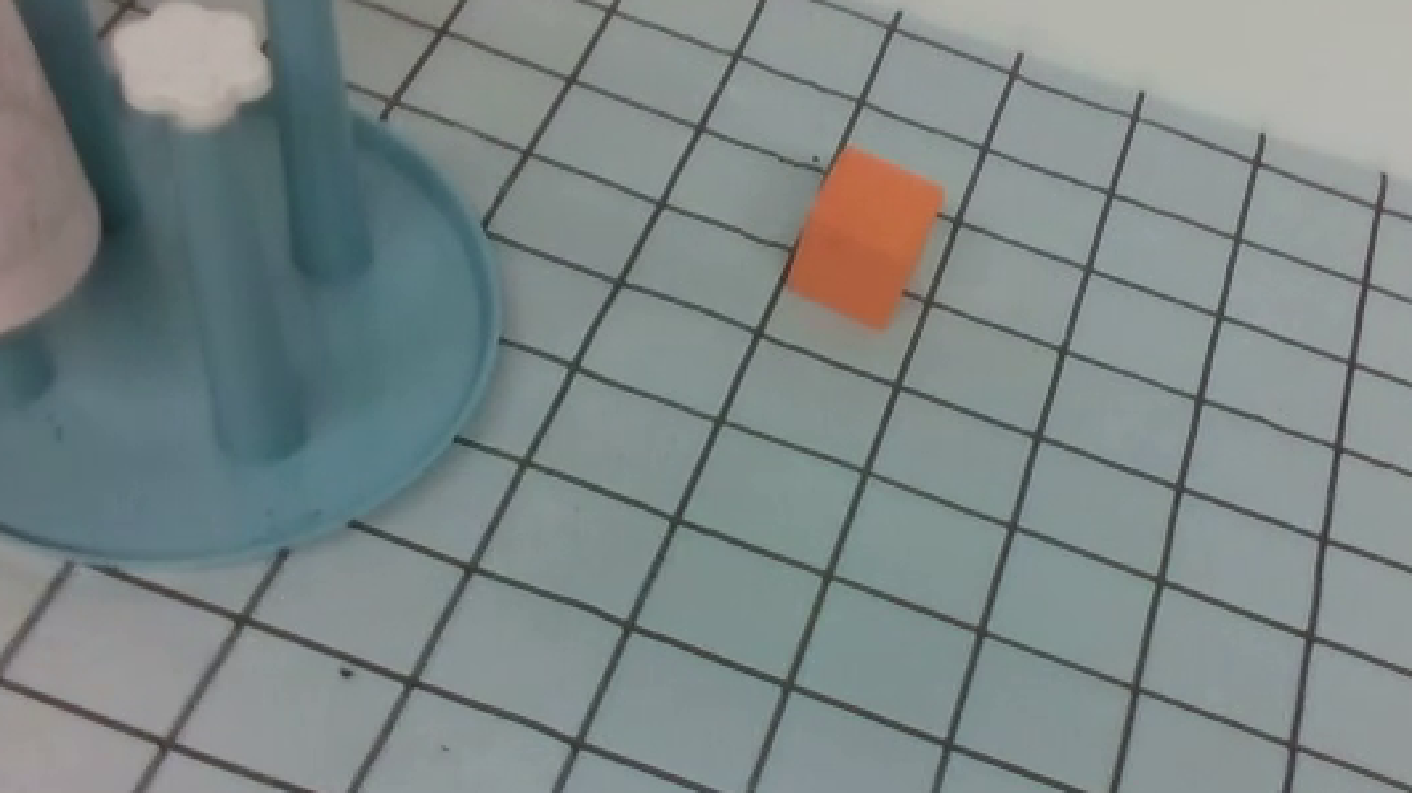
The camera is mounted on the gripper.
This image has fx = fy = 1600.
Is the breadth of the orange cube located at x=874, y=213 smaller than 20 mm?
No.
